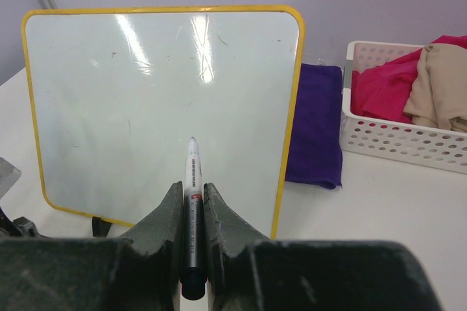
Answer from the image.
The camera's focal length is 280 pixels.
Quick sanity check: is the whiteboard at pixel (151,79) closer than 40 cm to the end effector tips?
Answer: yep
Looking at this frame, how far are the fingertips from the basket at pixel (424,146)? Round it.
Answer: 41 cm
